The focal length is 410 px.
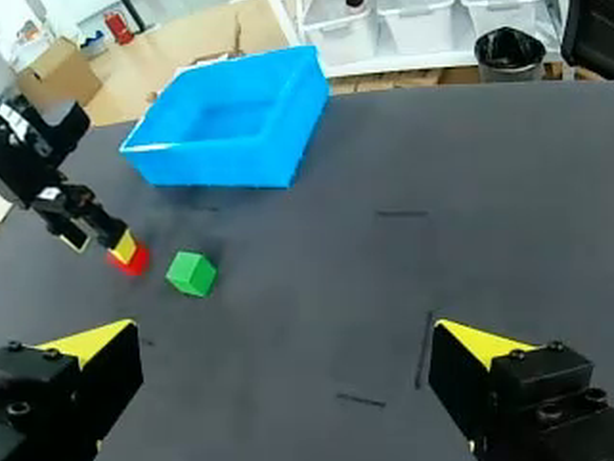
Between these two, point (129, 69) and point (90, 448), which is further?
point (129, 69)

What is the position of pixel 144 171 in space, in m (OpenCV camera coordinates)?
(-0.209, -0.073, 0.488)

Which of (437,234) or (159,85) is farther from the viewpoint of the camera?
(159,85)

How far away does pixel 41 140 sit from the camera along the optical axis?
0.925 ft

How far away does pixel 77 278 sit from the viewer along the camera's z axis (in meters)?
0.459

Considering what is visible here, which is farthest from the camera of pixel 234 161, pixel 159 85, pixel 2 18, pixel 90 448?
pixel 2 18

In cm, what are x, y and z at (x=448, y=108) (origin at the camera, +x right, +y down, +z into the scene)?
(15.1, -12.8, 39.8)

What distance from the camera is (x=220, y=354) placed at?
324mm

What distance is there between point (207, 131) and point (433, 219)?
35.3cm

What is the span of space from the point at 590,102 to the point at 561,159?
94 millimetres

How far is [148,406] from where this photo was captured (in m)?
0.316

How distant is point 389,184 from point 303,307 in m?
0.137

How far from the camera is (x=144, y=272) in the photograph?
1.376ft

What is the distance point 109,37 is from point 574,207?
15.831 feet

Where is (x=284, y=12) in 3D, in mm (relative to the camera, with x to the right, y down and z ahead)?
(-91, -861, 1439)

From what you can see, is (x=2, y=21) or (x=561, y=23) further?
(x=2, y=21)

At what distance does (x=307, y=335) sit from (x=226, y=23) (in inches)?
118.73

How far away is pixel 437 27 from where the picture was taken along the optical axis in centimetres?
130.3

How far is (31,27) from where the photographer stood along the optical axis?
3439 mm

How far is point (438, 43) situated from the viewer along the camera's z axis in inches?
53.44

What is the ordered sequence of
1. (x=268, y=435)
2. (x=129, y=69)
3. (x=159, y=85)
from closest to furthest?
(x=268, y=435) → (x=159, y=85) → (x=129, y=69)

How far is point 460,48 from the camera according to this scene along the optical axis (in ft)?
4.441

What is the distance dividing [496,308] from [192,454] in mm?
253
